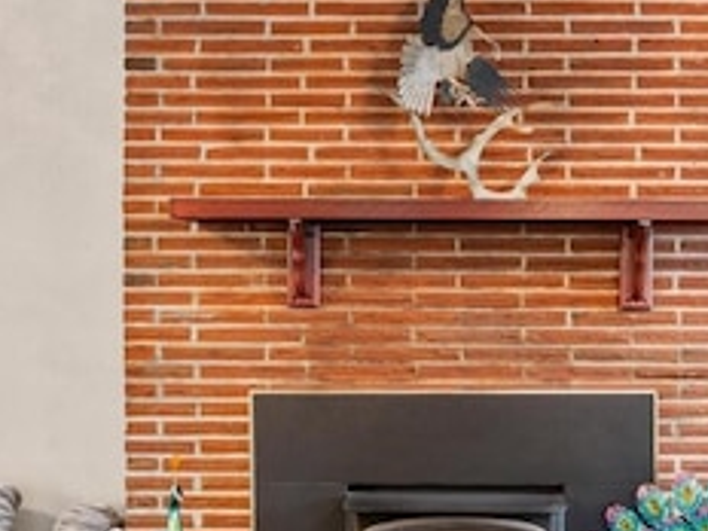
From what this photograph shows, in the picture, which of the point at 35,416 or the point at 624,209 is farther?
the point at 35,416

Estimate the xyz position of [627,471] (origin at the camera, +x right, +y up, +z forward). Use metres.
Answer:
(0.79, -0.60, 3.03)

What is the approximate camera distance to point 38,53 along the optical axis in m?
3.44

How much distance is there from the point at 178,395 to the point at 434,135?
107 cm

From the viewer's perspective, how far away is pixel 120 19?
11.2 feet

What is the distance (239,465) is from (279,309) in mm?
469

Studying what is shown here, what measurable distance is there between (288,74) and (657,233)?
1185 millimetres

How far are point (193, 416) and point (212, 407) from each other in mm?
60

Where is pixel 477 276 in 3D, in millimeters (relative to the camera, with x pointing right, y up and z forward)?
(370, -32, 3139)

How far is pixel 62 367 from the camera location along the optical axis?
343cm

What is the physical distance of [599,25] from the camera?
123 inches

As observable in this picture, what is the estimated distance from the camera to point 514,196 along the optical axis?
3019mm

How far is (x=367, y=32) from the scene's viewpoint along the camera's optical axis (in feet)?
10.5

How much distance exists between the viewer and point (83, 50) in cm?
343

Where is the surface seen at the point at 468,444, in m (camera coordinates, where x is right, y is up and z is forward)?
(0.34, -0.52, 3.10)

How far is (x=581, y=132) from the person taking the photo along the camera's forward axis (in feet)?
10.2

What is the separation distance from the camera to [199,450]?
10.6ft

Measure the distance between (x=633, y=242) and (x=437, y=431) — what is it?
2.59 ft

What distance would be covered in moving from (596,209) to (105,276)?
59.8 inches
